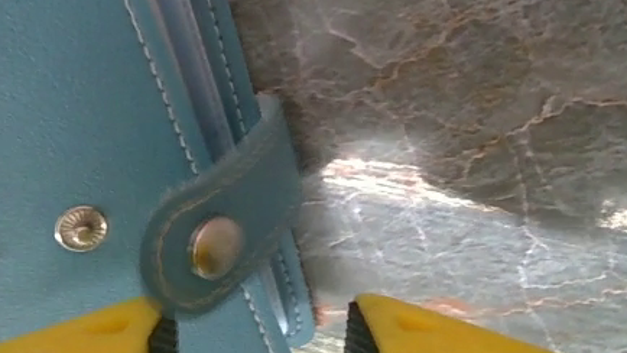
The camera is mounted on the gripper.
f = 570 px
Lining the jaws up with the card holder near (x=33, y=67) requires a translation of 4 cm left and 4 cm up.
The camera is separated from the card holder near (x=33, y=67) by 9 cm.
